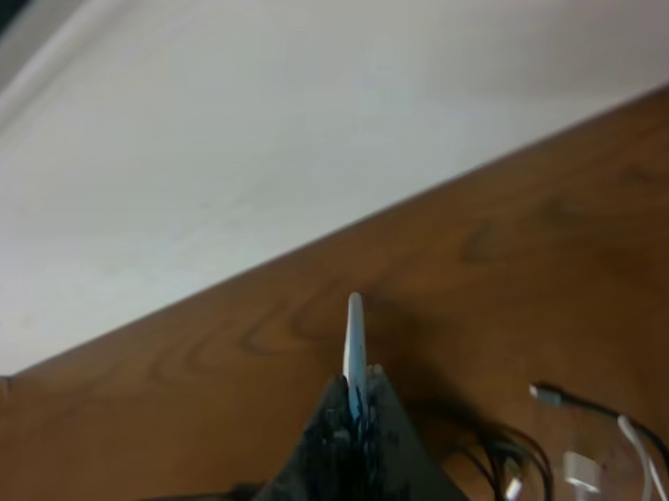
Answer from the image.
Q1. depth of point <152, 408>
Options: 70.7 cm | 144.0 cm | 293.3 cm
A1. 70.7 cm

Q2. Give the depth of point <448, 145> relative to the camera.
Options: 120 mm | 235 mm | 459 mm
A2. 459 mm

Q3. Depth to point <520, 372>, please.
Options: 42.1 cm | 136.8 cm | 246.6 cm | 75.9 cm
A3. 42.1 cm

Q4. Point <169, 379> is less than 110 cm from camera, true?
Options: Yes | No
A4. Yes

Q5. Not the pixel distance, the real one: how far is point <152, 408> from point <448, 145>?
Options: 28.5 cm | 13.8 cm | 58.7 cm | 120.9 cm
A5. 58.7 cm

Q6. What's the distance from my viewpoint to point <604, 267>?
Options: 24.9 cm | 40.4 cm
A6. 40.4 cm

